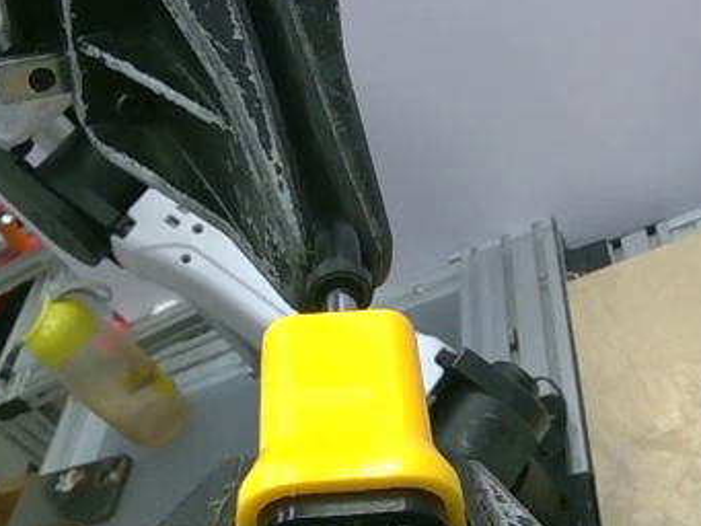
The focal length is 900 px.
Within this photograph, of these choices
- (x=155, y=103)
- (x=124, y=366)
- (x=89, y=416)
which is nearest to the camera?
(x=155, y=103)

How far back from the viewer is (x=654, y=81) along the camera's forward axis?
68.3cm

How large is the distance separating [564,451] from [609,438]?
32 millimetres

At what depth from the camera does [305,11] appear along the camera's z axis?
0.168 meters

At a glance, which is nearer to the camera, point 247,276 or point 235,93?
point 235,93

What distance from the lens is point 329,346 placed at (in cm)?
12.7

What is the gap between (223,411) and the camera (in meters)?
0.845

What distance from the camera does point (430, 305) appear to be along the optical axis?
0.799 m

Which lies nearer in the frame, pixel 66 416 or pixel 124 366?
pixel 124 366

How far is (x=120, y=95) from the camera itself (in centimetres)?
20.3

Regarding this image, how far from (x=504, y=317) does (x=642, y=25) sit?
243mm

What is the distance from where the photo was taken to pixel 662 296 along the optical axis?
2.136ft

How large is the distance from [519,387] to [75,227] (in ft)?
0.852

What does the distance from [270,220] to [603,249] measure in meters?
0.631

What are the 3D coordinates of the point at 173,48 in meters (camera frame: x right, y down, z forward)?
(-0.036, -0.044, 0.186)

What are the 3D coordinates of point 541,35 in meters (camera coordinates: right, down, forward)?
(0.142, -0.167, 0.670)

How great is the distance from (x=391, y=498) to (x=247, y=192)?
8.1cm

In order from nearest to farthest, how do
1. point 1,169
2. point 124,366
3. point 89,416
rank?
point 1,169 → point 124,366 → point 89,416

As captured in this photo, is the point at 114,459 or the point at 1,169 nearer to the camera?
the point at 1,169

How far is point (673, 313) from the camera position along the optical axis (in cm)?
63.5

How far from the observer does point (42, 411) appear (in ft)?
3.973

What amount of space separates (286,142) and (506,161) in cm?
59.9

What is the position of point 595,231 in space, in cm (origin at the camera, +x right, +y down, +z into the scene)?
(21.3, -2.7, 77.6)
